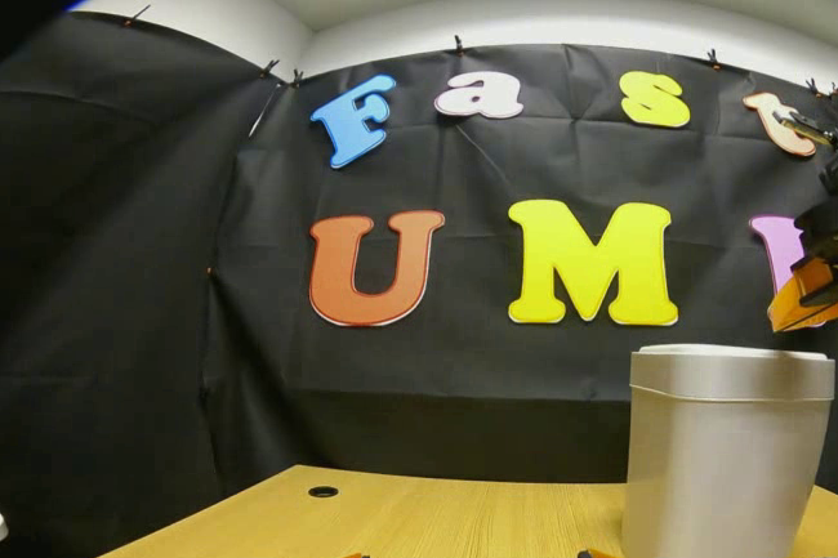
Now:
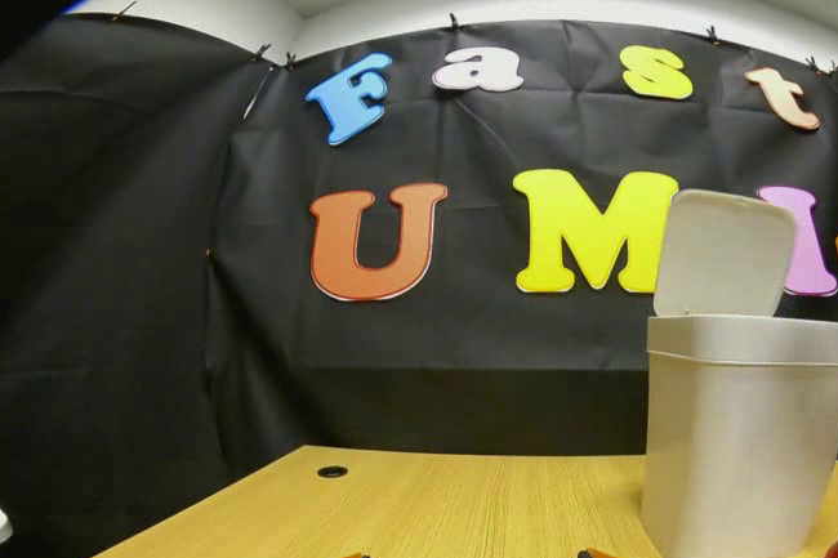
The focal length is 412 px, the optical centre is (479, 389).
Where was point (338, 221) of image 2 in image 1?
[337, 245]
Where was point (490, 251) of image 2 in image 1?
[484, 281]
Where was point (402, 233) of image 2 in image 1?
[399, 260]
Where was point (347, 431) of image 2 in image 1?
[338, 453]
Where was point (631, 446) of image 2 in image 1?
[613, 475]
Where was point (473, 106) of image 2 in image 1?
[473, 133]
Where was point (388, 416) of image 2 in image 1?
[380, 439]
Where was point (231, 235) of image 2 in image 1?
[233, 254]
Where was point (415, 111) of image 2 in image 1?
[417, 136]
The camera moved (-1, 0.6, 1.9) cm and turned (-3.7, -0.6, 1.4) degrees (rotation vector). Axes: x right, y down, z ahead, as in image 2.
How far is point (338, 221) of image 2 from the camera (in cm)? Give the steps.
Same point in image 1: (337, 245)
Lens distortion: too large to triangulate
Depth by eye ≈ 78.8 cm
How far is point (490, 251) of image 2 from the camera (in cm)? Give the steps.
Same point in image 1: (484, 281)
Lens distortion: too large to triangulate
Depth by eye ≈ 78.3 cm
